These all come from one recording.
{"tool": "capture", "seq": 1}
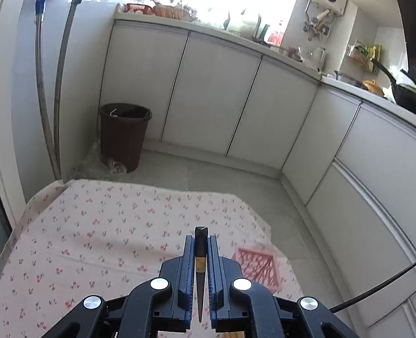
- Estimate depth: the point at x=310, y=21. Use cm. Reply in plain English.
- Roughly 130 cm from the viewpoint.
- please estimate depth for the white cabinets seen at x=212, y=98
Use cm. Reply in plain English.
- The depth is 114 cm.
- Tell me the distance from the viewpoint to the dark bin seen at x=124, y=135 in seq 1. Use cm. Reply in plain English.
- 90 cm.
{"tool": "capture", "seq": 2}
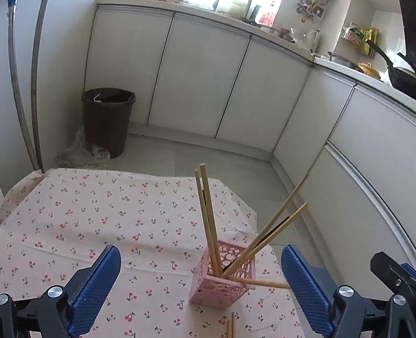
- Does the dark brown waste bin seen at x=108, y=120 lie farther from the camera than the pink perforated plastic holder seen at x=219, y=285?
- yes
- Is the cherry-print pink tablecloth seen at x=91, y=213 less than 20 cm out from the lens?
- no
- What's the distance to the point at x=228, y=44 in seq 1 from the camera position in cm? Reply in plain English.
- I'd say 99 cm.
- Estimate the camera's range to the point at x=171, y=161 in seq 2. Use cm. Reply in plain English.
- That's 112 cm.
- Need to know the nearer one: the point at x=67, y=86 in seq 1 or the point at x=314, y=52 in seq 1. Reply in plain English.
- The point at x=67, y=86 in seq 1, I think.
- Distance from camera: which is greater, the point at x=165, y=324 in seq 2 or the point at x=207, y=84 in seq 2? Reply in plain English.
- The point at x=207, y=84 in seq 2.
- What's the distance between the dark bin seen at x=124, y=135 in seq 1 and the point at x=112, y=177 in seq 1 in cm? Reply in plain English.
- The distance is about 20 cm.
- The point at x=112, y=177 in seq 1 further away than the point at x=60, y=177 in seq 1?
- yes
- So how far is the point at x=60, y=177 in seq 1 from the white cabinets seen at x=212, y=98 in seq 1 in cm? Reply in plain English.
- Roughly 87 cm in a straight line.
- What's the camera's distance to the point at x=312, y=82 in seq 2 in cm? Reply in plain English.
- 105 cm.
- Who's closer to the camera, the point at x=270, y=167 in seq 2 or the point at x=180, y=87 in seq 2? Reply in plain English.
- That's the point at x=180, y=87 in seq 2.
